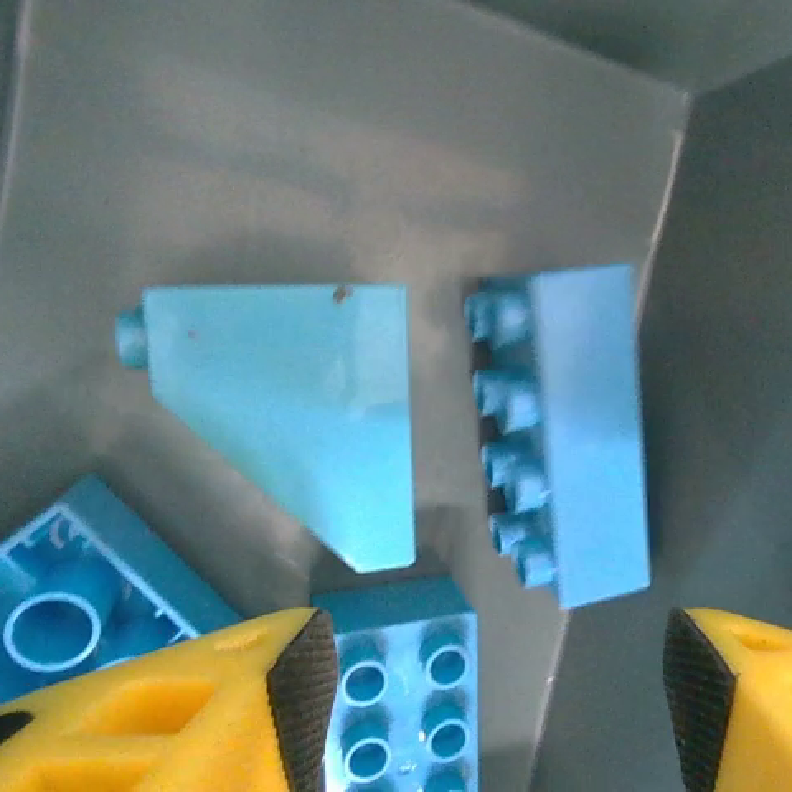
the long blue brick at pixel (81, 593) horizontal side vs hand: left
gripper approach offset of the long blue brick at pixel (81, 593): 1.0 centimeters
